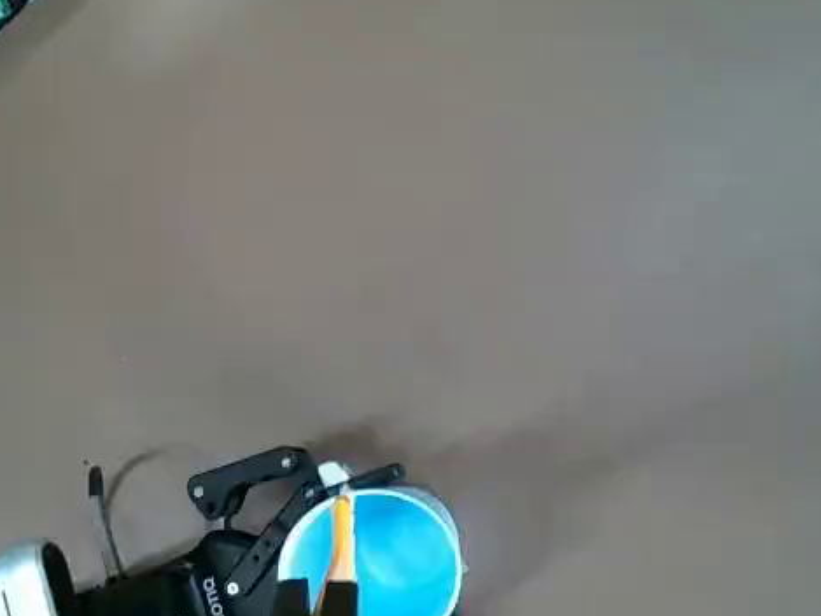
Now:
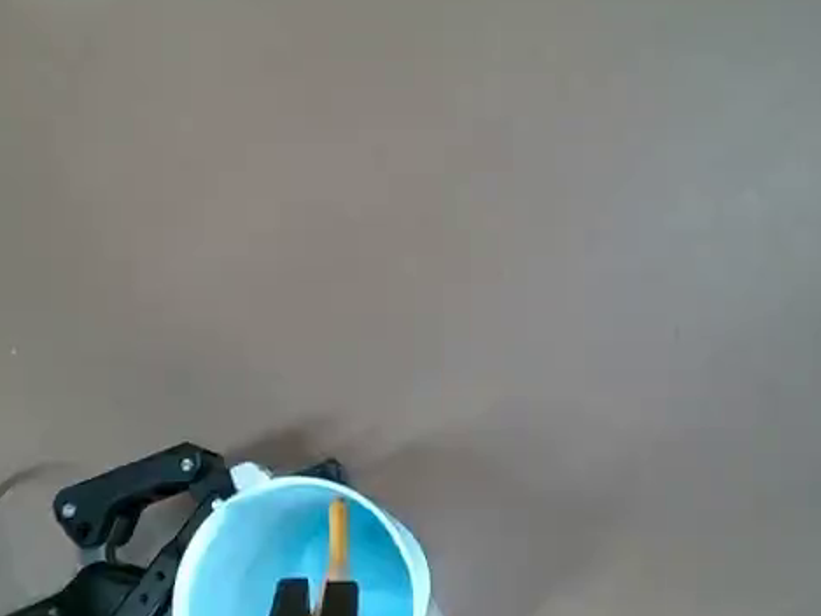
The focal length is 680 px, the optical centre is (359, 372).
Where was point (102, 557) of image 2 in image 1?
[221, 526]
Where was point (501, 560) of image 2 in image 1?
[527, 534]
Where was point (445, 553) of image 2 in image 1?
[483, 527]
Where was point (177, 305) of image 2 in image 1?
[269, 320]
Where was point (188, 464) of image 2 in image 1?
[286, 462]
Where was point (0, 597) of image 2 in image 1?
[134, 547]
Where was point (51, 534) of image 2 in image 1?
[178, 502]
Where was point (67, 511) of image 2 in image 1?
[197, 493]
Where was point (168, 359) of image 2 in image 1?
[263, 364]
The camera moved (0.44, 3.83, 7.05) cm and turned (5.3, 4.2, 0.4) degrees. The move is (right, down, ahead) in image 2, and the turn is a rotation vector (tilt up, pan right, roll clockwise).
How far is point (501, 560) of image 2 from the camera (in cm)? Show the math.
In image 1: (527, 534)
Lens distortion: small
With the camera's turn undone = (527, 534) rotated by (-5.3, -4.2, -0.4) degrees = (480, 598)
Disparity in y = 598 - 560 = 38 px
Pixels from centre = 598 - 372 = 226 px
Depth = (focal length * move down - pixels from centre * move ahead) / disparity = (680 * 3.83 - 226 * 7.05) / 38 = (2604.4 - 1593.3) / 38 = 1011.1 / 38 = 26.6 cm
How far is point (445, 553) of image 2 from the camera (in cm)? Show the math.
In image 1: (483, 527)
Lens distortion: small
With the camera's turn undone = (483, 527) rotated by (-5.3, -4.2, -0.4) degrees = (436, 592)
Disparity in y = 592 - 553 = 39 px
Pixels from centre = 592 - 372 = 220 px
Depth = (focal length * move down - pixels from centre * move ahead) / disparity = (680 * 3.83 - 220 * 7.05) / 39 = (2604.4 - 1551) / 39 = 1053.4 / 39 = 27.0 cm
